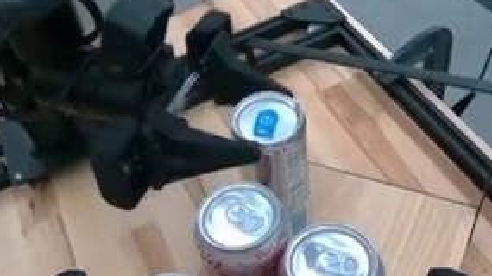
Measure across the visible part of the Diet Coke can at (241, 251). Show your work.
Physical size ≈ 5.2 cm
Edges: (201, 251), (282, 251)
Size in the image = 282 - 201 = 81 px
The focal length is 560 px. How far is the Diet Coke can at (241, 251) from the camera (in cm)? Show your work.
Depth = focal length × physical size / size in the image = 560 × 5.2 / 81 = 36.0 cm
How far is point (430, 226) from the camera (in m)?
0.47
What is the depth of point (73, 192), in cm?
62.6
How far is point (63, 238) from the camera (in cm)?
58.9
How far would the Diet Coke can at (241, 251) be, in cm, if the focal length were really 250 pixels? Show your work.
Depth = focal length × physical size / size in the image = 250 × 5.2 / 81 = 16.0 cm
